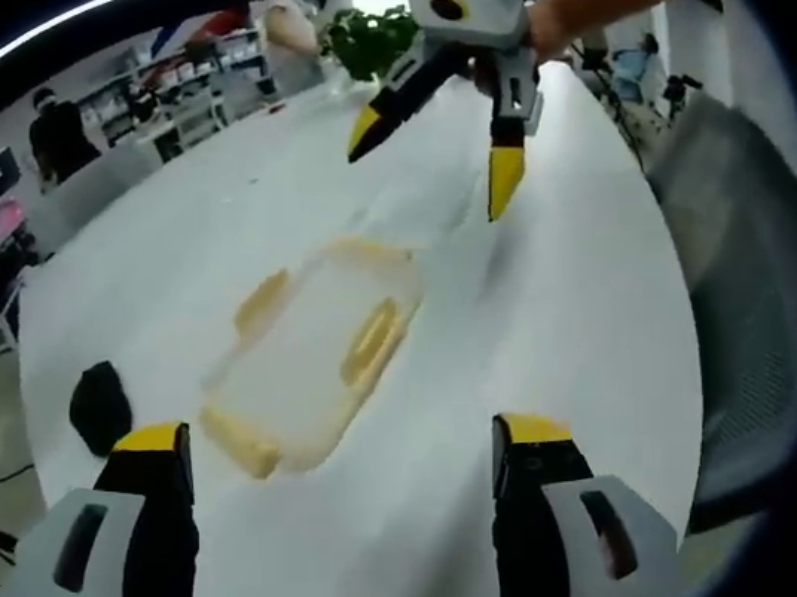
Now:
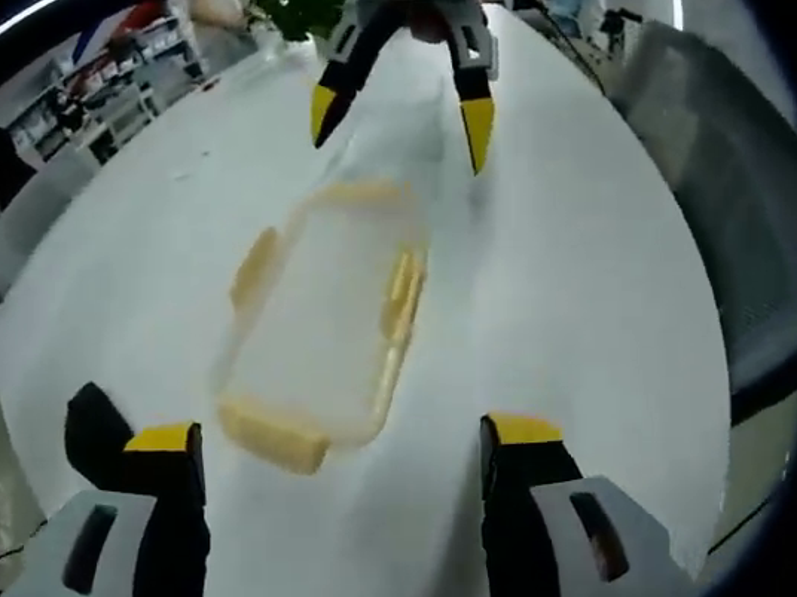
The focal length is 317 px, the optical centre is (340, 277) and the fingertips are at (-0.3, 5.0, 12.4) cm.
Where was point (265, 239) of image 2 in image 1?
[275, 280]
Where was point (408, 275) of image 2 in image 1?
[381, 333]
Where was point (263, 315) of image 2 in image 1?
[261, 342]
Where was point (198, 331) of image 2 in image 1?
[205, 343]
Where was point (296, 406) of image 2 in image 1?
[264, 422]
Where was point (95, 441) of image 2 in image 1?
[98, 413]
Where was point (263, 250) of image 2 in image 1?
[271, 289]
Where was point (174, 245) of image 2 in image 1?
[205, 262]
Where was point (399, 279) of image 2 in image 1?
[368, 337]
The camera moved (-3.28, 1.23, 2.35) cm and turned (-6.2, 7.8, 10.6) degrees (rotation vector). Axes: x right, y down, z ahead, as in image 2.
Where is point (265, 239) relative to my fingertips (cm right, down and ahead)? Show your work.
In image 1: (275, 280)
Lens distortion: small
Without the rotation = (275, 280) rotated by (6.2, -7.8, -10.6) degrees = (227, 262)
Parallax in x = 227 - 265 = -38 px
Pixels from centre = 227 - 340 = -113 px
Depth = (focal length · move right - pixels from centre · move ahead) / parallax = (317 · (-3.28) - (-113) · 2.35) / (-38) = (-1039.76 - (-265.55)) / (-38) = -774.21 / (-38) = 20.4 cm
Right of the camera ≈ -5.0 cm
Down from the camera ≈ -2.5 cm
From the fingertips = (right, down, depth) - fingertips = (-5.0, -2.5, 20.4) - (-0.3, 5.0, 12.4) = (-4.7, -7.5, 8.0) cm
Between the fingers? no
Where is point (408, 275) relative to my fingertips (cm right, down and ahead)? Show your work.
In image 1: (381, 333)
Lens distortion: small
Without the rotation = (381, 333) rotated by (6.2, -7.8, -10.6) degrees = (344, 294)
Parallax in x = 344 - 408 = -64 px
Pixels from centre = 344 - 340 = 4 px
Depth = (focal length · move right - pixels from centre · move ahead) / parallax = (317 · (-3.28) - 4 · 2.35) / (-64) = (-1039.76 - 9.4) / (-64) = -1049.16 / (-64) = 16.4 cm
Right of the camera = (x - centre x) · depth / focal length = (408 - 340) · 16.4 / 317 = 3.5 cm
Down from the camera = (y - centre y) · depth / focal length = (275 - 277) · 16.4 / 317 = -0.1 cm
From the fingertips = (right, down, depth) - fingertips = (3.5, -0.1, 16.4) - (-0.3, 5.0, 12.4) = (3.8, -5.1, 4.0) cm
Between the fingers? no
